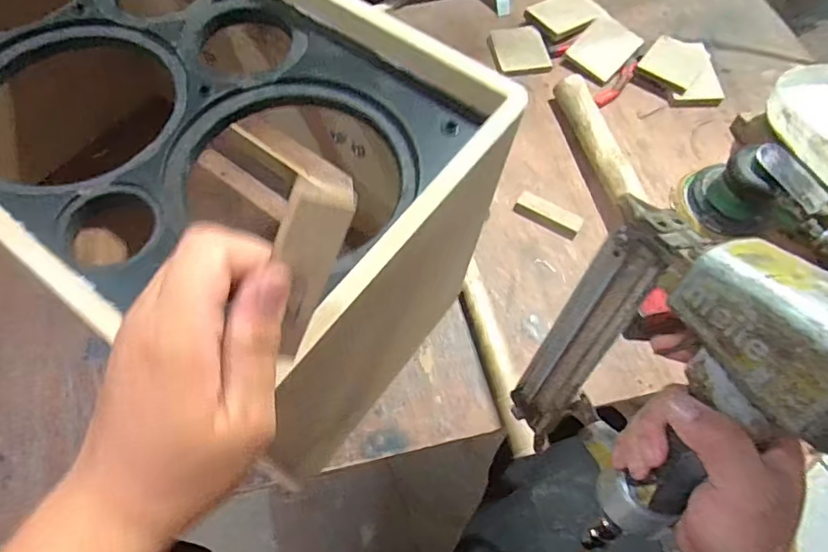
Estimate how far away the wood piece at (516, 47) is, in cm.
75.3
